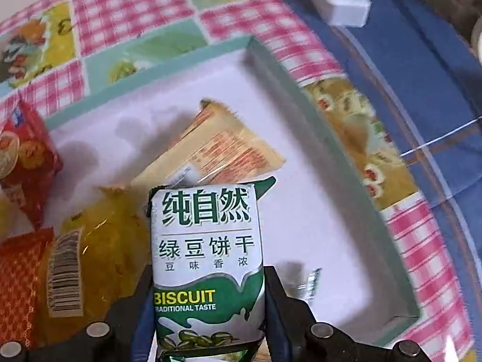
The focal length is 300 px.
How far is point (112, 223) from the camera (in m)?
0.153
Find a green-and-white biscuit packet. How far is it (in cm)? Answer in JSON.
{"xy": [208, 270], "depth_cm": 10.2}
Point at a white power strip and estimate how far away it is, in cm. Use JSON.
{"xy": [345, 9], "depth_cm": 22.8}
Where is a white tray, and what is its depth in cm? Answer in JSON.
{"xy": [356, 241], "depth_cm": 17.4}
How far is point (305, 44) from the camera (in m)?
0.237
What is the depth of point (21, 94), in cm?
25.5
